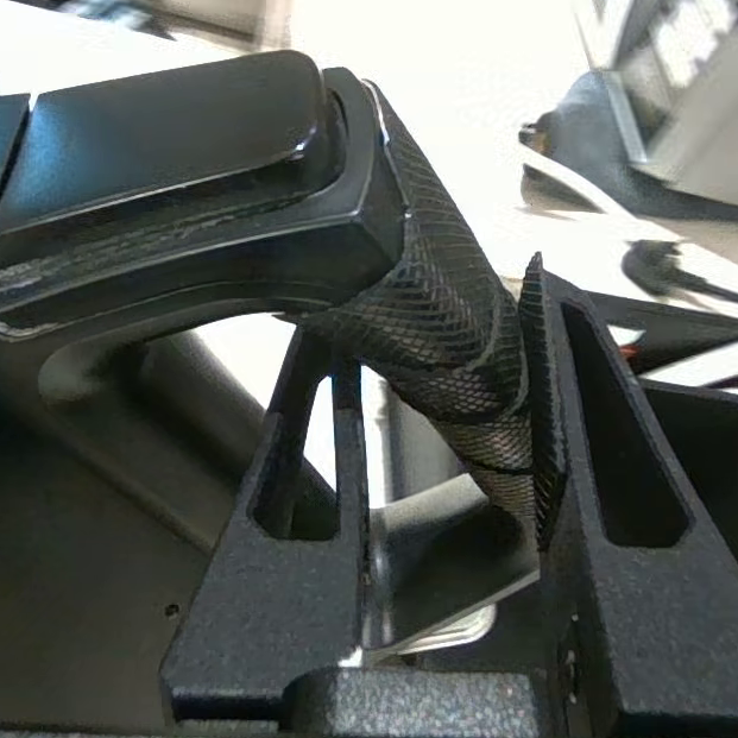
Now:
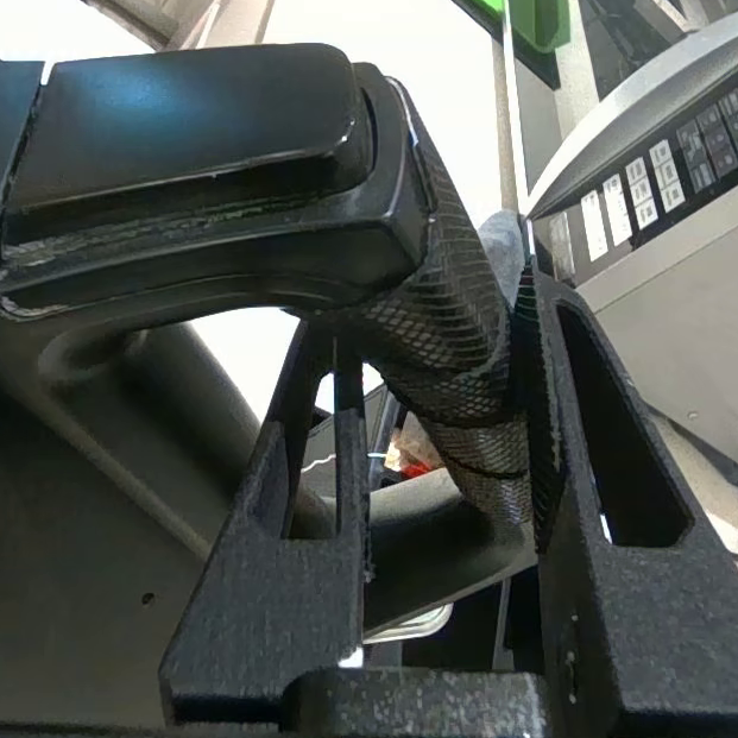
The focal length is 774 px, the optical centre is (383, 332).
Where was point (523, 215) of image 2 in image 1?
[604, 69]
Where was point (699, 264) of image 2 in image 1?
out of view
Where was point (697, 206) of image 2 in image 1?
out of view
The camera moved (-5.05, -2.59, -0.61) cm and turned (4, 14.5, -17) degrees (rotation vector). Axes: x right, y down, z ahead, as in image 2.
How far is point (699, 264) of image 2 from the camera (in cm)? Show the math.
In image 1: out of view, so can't triangulate
Depth by eye ≈ 48.9 cm
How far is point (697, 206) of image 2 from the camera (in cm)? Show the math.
In image 1: out of view, so can't triangulate
Depth by eye ≈ 46.6 cm
